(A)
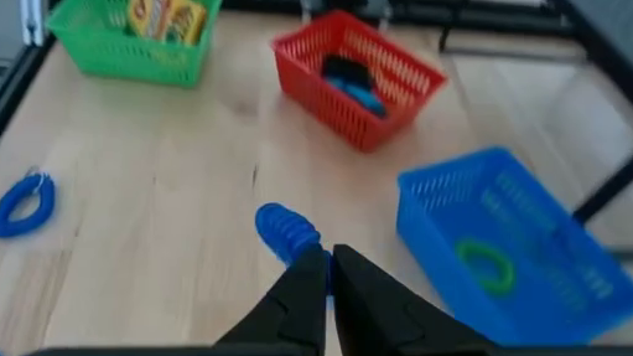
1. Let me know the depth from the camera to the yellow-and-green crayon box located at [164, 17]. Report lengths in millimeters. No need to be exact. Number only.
429
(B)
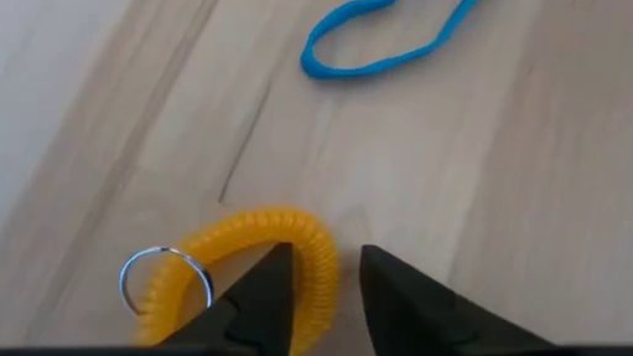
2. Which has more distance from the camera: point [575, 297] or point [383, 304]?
point [575, 297]
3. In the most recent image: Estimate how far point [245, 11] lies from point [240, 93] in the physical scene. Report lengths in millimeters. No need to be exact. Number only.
25
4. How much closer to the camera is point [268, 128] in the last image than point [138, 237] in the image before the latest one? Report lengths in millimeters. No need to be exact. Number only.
198
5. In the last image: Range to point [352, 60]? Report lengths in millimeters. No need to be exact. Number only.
115
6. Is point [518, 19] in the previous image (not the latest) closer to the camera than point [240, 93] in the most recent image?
No
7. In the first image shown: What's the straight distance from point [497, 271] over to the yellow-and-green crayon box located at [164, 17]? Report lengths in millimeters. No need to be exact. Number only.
411
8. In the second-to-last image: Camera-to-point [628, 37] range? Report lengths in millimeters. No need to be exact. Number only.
304
